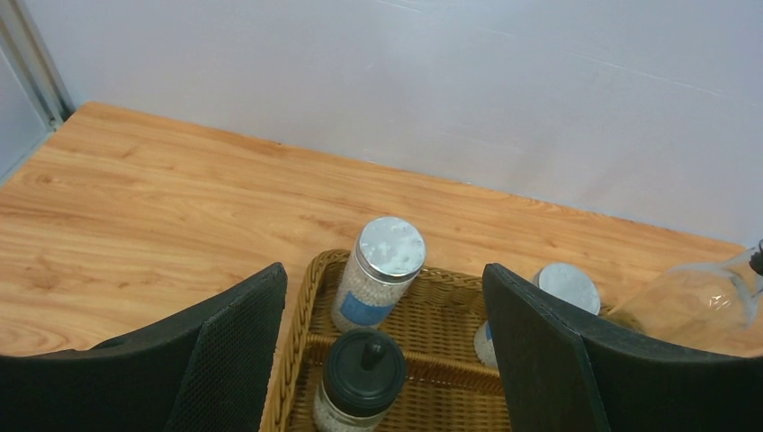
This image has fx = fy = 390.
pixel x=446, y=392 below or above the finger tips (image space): Below
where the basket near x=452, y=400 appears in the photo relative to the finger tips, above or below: Below
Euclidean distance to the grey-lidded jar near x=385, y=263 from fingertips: 15.5 cm
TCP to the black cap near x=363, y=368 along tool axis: 1.8 cm
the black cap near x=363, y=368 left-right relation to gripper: Left
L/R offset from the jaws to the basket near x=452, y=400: Right: 6.6 cm
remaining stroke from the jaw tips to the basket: 3.4 cm
